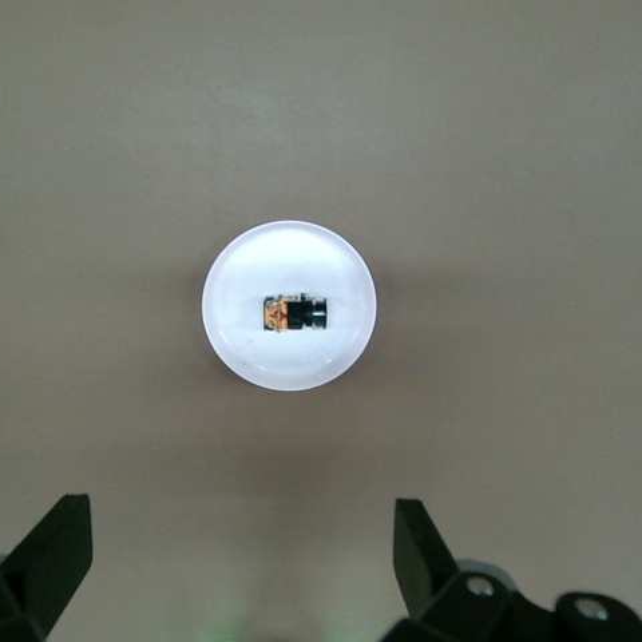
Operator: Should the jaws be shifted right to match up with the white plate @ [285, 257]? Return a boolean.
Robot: True
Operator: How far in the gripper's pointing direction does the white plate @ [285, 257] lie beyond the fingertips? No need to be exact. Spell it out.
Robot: Thirty-nine centimetres
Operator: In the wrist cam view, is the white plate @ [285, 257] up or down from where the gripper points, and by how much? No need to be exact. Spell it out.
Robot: Up by eight centimetres
